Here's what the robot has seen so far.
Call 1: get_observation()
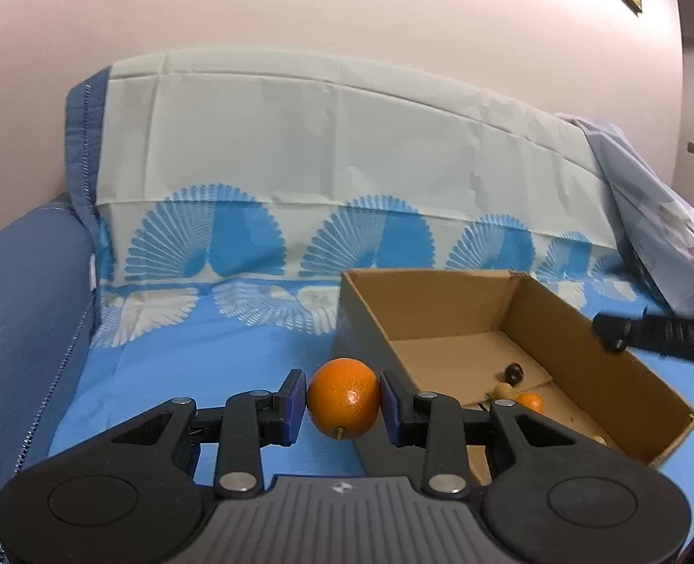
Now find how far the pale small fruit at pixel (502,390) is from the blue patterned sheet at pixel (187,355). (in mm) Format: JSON {"estimate_mm": 391}
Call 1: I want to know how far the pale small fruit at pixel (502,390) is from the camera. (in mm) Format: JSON {"estimate_mm": 378}
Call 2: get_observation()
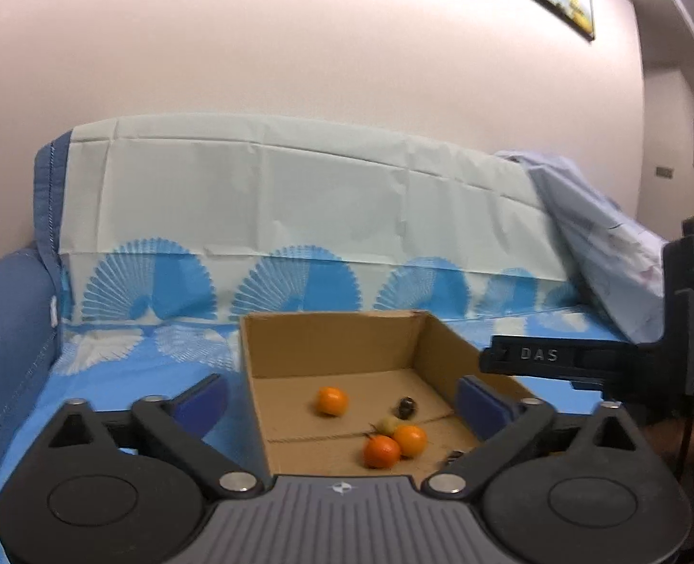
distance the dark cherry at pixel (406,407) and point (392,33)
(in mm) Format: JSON {"estimate_mm": 942}
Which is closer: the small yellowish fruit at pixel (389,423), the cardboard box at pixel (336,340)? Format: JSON {"estimate": "small yellowish fruit"}
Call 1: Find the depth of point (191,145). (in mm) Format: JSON {"estimate_mm": 503}
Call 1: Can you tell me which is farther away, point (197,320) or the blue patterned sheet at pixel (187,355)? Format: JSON {"estimate": "point (197,320)"}
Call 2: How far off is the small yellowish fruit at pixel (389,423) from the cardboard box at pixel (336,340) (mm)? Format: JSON {"estimate_mm": 152}
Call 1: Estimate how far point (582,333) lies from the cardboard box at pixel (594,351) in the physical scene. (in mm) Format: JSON {"estimate_mm": 30}
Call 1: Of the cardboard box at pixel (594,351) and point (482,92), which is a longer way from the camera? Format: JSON {"estimate": "point (482,92)"}
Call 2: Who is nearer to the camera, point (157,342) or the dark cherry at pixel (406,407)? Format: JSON {"estimate": "dark cherry at pixel (406,407)"}
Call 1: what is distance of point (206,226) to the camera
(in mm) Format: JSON {"estimate_mm": 542}
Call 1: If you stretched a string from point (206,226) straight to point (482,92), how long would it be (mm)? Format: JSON {"estimate_mm": 633}
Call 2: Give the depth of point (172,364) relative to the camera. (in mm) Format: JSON {"estimate_mm": 529}
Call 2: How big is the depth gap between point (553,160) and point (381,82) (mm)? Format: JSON {"estimate_mm": 198}
